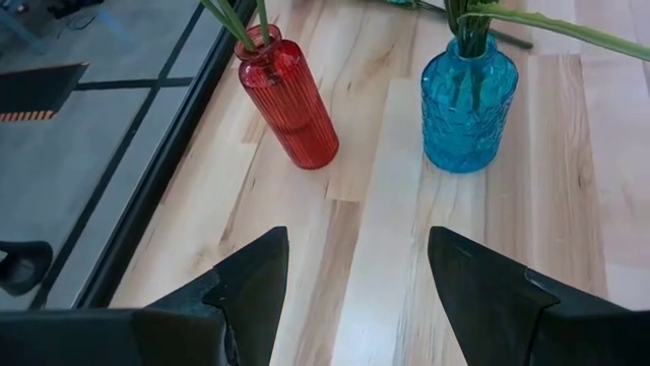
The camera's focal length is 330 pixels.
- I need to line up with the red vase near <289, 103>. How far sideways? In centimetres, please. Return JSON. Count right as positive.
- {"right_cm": -4.1}
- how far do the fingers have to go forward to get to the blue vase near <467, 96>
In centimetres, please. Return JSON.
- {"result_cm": 12.8}
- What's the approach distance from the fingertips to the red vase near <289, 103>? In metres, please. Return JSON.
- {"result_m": 0.166}
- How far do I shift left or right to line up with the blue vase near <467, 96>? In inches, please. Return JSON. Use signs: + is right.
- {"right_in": 3.2}
